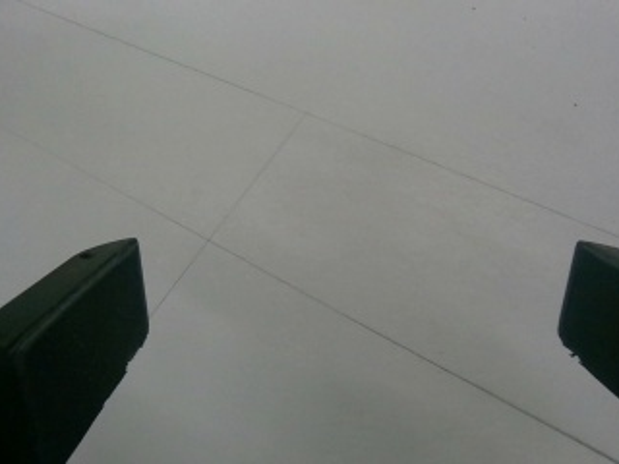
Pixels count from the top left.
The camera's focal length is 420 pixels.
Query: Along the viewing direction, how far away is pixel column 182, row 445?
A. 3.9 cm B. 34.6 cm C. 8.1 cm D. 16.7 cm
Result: D.
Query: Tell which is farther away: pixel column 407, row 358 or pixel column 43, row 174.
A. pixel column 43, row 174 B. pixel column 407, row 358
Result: A.
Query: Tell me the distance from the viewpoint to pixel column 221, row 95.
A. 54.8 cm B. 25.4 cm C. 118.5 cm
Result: B.
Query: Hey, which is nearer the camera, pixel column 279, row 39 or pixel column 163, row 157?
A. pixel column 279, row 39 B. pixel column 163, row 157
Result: B.
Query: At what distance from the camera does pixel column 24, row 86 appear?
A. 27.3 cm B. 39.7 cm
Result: A.
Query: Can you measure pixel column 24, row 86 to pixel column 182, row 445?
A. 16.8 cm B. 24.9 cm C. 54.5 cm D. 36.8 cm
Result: B.
